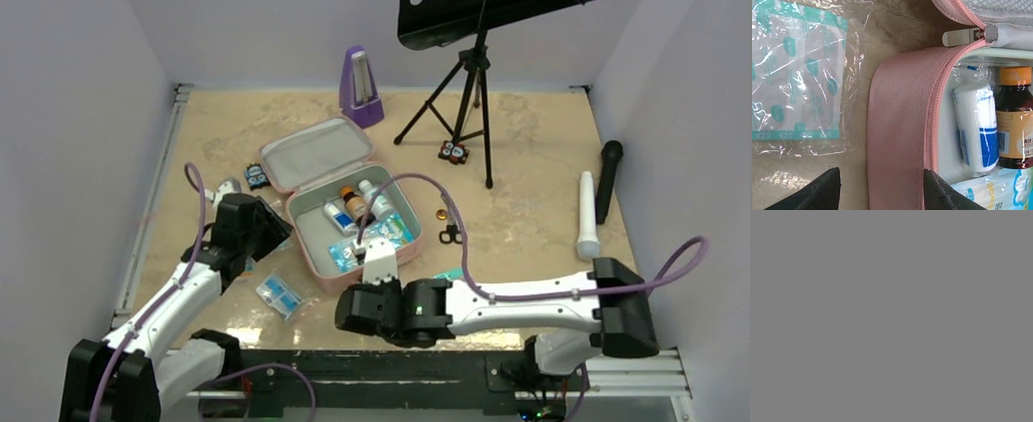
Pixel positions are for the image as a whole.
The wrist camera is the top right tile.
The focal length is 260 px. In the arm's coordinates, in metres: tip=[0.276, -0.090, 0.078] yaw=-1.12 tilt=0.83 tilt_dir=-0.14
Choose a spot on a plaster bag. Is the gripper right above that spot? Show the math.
Plaster bag: at (793, 76)
Spot straight below the gripper: (839, 148)
Offset right in the image ≈ -0.032 m
Offset up in the image ≈ 0.055 m
Image right, in the arm's axes = (cos(yaw), sin(yaw)) = (cos(-1.12), sin(-1.12)) = (0.436, -0.900)
Image up, in the arm's axes = (-sin(yaw), cos(yaw)) = (0.900, 0.436)
Move = offset right · image right + offset up · image up = -0.032 · (0.436, -0.900) + 0.055 · (0.900, 0.436) = (0.036, 0.053) m
Target = tip + move = (0.276, -0.090) + (0.036, 0.053) = (0.312, -0.037) m
Distance to move = √(0.036² + 0.053²) = 0.064 m
Lined up (within 0.02 m)? 0.064 ≥ 0.02, so no
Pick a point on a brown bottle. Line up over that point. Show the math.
Brown bottle: at (1017, 125)
Spot straight below the gripper: (839, 148)
Offset right in the image ≈ 0.161 m
Offset up in the image ≈ 0.011 m
Image right, in the arm's axes = (cos(yaw), sin(yaw)) = (cos(-1.12), sin(-1.12)) = (0.436, -0.900)
Image up, in the arm's axes = (-sin(yaw), cos(yaw)) = (0.900, 0.436)
Move = offset right · image right + offset up · image up = 0.161 · (0.436, -0.900) + 0.011 · (0.900, 0.436) = (0.080, -0.140) m
Target = tip + move = (0.276, -0.090) + (0.080, -0.140) = (0.356, -0.230) m
Distance to move = √(0.080² + (-0.140)²) = 0.161 m
Lined up before the move (within 0.02 m)? 0.161 ≥ 0.02, so no
